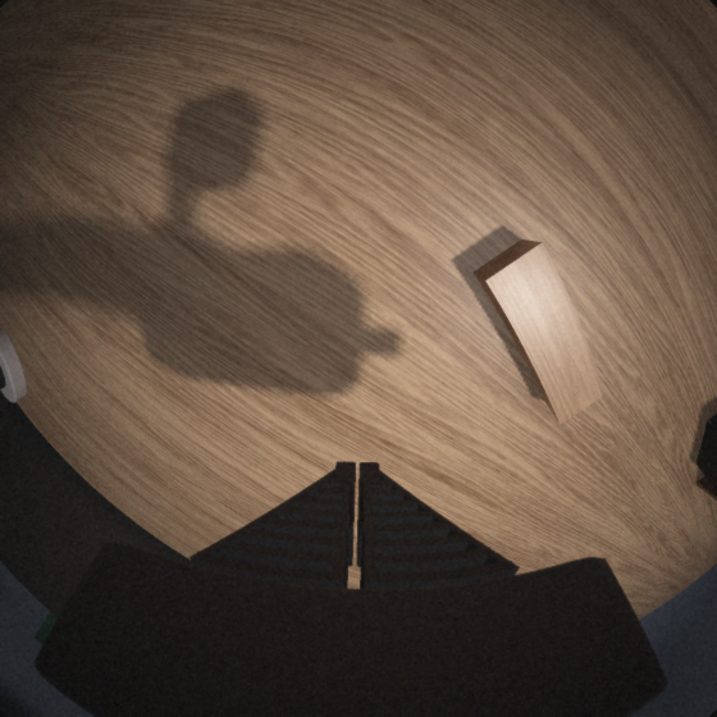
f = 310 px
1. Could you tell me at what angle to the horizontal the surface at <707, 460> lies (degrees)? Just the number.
90
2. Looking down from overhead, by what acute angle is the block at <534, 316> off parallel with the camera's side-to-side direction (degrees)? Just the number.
52
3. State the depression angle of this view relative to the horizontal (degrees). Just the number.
65
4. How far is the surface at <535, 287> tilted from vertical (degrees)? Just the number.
90
